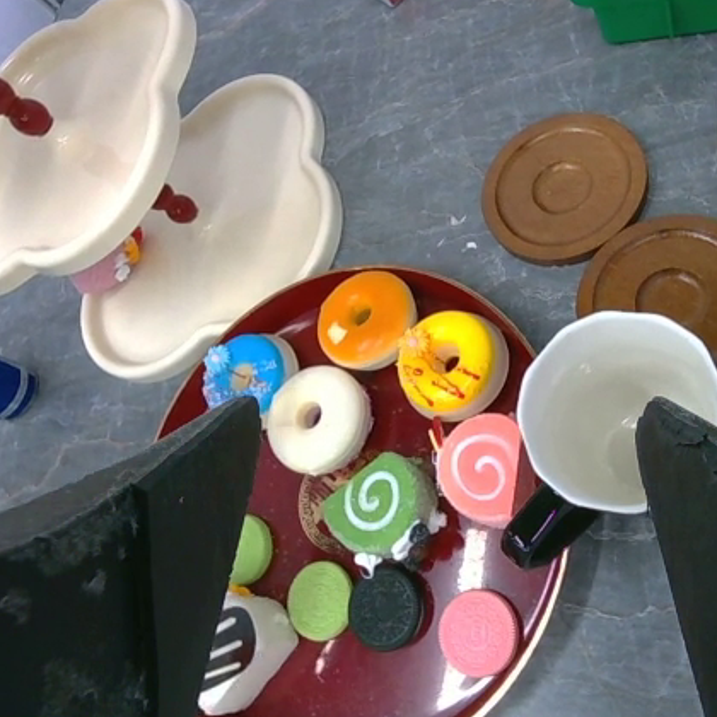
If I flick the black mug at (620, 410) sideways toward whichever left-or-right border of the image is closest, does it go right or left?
right
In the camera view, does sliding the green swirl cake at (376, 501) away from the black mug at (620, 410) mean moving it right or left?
left
